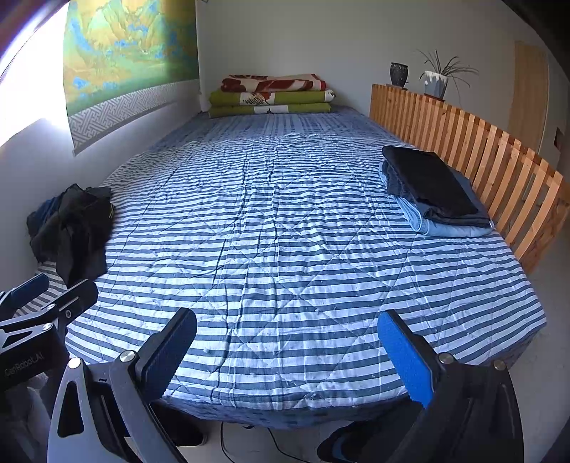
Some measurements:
The spot at (329, 237) is how far from the camera?

15.7 in.

What depth does the camera see the spot at (325, 102) at?

49.5 in.

Need depth of the spot at (177, 280) from the camera.

13.3 in.

Could you estimate how far the spot at (326, 189) is from the camera?

20.4 in.

The spot at (248, 310) closer than the spot at (210, 107)? Reply YES or NO.

YES.

Tell me how far into the scene the spot at (407, 135) sits, measured from the camera.

35.3 in.

Between the spot at (326, 189) and the spot at (325, 102), how far is it?

45.1 in.

